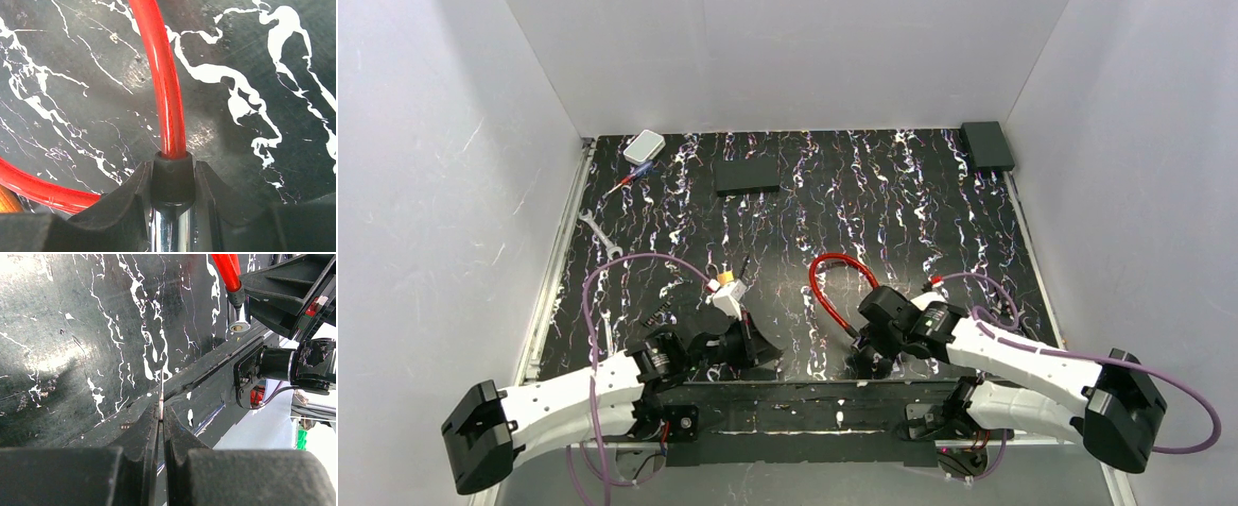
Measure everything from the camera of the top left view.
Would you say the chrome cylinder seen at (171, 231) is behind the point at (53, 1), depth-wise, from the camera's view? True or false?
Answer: False.
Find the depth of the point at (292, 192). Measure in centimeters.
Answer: Approximately 17.3 cm.
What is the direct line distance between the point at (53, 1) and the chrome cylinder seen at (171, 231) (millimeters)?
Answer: Approximately 164 mm.
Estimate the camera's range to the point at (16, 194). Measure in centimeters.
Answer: Approximately 35.5 cm.
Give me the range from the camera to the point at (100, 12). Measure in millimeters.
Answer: Approximately 173 mm.
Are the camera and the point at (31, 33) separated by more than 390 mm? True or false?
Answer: False.
